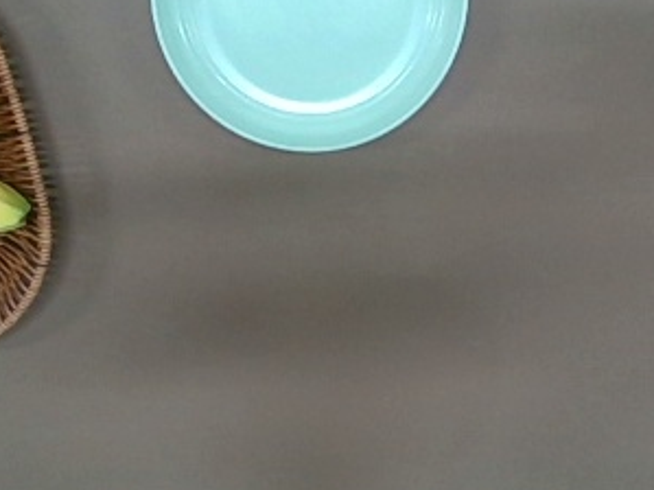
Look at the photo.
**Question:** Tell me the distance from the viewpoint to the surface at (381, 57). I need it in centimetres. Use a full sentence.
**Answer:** From where the picture was taken, the surface at (381, 57) is about 55.3 centimetres away.

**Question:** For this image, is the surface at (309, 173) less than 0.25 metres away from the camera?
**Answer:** Nope

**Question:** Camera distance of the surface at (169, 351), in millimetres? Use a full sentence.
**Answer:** The surface at (169, 351) has a depth from the camera of 625 millimetres.

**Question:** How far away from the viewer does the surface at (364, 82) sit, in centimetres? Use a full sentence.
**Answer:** The surface at (364, 82) sits 55.7 centimetres from the camera.

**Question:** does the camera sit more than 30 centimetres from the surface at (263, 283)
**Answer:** Yep

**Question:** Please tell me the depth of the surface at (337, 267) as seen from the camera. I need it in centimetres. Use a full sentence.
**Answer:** The surface at (337, 267) is at a depth of 60.7 centimetres.

